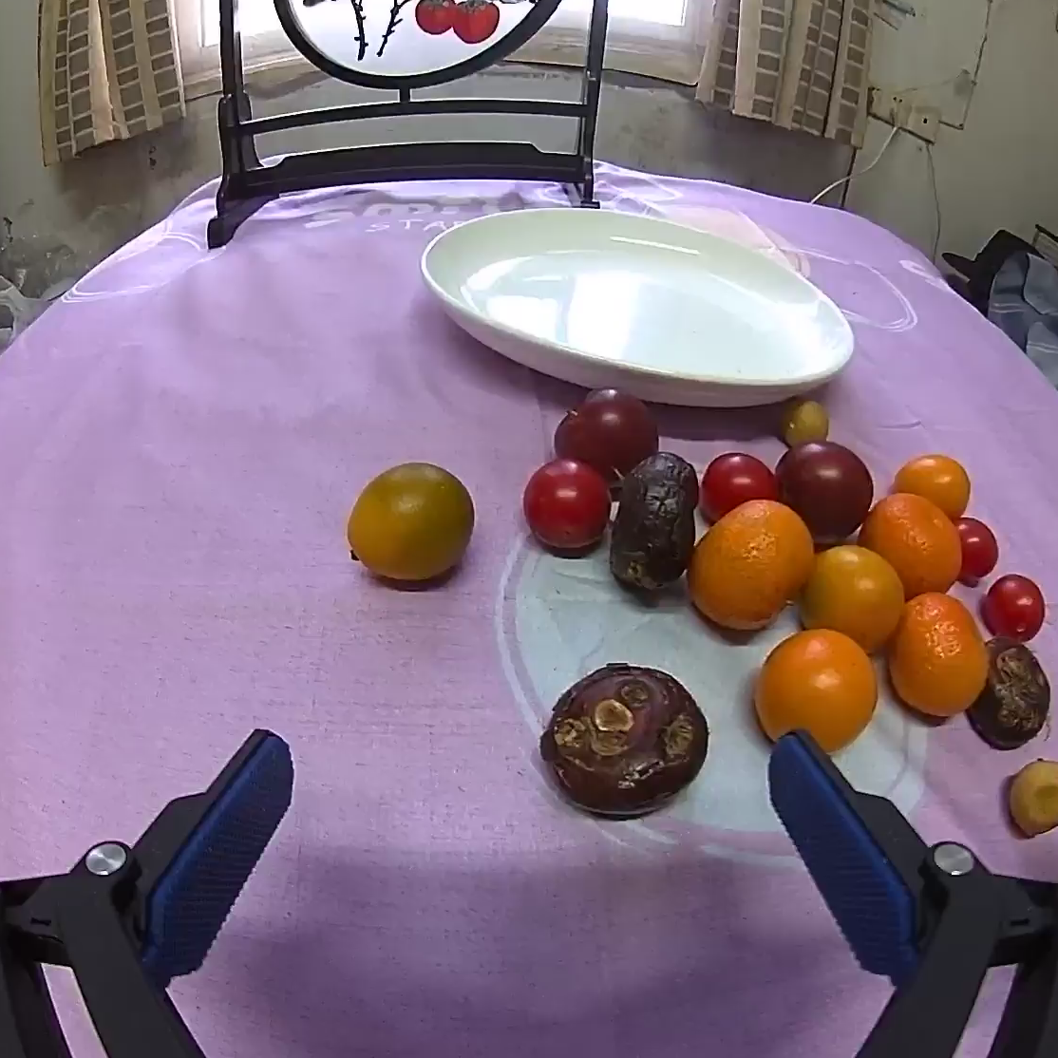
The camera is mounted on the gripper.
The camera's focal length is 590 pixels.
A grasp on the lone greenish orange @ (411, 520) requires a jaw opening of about 38 mm.
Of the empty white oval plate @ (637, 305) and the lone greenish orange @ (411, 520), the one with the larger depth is the empty white oval plate.
